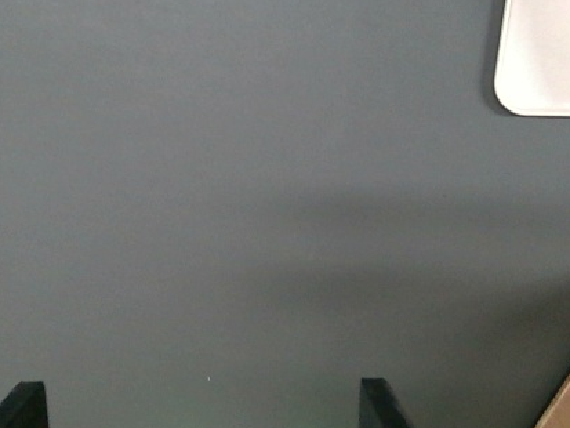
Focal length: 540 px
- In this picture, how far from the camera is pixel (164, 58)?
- 0.532 metres or so.
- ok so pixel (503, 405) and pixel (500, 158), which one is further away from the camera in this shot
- I'd go with pixel (503, 405).
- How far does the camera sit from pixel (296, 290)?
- Pixel (296, 290) sits about 0.612 metres away.
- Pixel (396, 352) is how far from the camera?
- Estimated at 0.637 metres.
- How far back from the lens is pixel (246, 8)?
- It's about 0.520 metres away.
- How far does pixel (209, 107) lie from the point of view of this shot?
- 0.548 metres from the camera.
